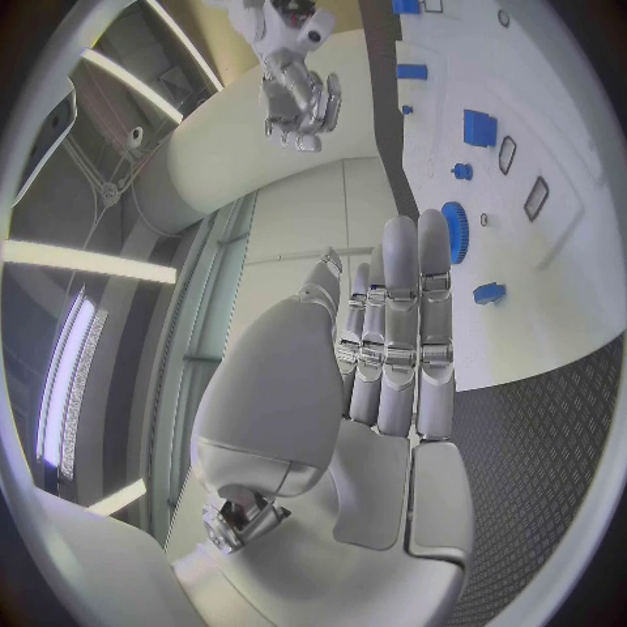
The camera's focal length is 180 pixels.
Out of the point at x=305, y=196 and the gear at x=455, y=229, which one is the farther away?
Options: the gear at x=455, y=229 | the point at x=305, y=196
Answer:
the point at x=305, y=196
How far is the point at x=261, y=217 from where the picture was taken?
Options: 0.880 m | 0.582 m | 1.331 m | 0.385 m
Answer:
1.331 m
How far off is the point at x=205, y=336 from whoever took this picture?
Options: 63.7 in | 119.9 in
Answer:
63.7 in
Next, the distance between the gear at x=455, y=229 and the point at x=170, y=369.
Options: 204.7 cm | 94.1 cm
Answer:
204.7 cm
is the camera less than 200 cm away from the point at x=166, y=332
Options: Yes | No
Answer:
Yes
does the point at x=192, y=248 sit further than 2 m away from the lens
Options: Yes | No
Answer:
No
